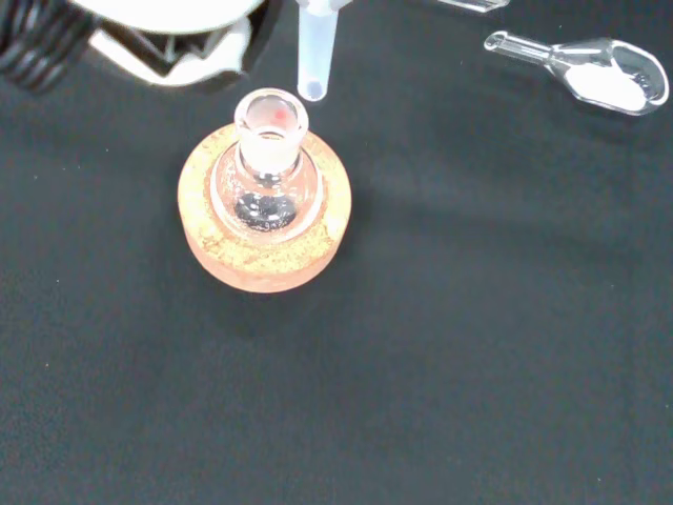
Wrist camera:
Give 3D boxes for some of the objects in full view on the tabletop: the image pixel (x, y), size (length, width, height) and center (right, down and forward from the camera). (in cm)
- glass weighing funnel: [606, 73], [10.5, 3.0, 2.3], [13.6, -10.4, 36.2] cm

